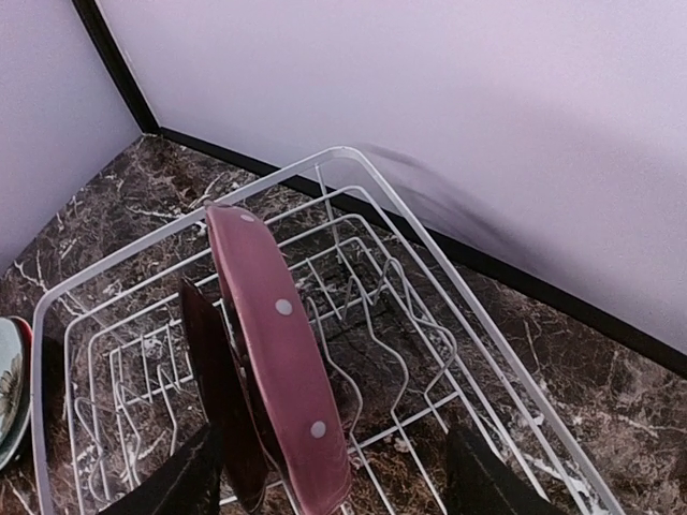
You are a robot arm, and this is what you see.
- Please tell me the depth of the pink plate at 281,354 as seen from the camera. Tell me briefly.
- The pink plate at 281,354 appears at a camera distance of 11.9 centimeters.
- Please tell me the depth of the red plate at 212,370 as seen from the camera. Tell me briefly.
- The red plate at 212,370 appears at a camera distance of 15.9 centimeters.
- Please tell me the depth of the spot at 143,181 as seen from the camera. Tell me briefly.
- The spot at 143,181 appears at a camera distance of 51.3 centimeters.
- Please tell me the depth of the spot at 33,138 as seen from the camera. Tell me briefly.
- The spot at 33,138 appears at a camera distance of 47.2 centimeters.
- Please tell me the depth of the spot at 616,151 as seen from the camera. Tell me briefly.
- The spot at 616,151 appears at a camera distance of 18.7 centimeters.
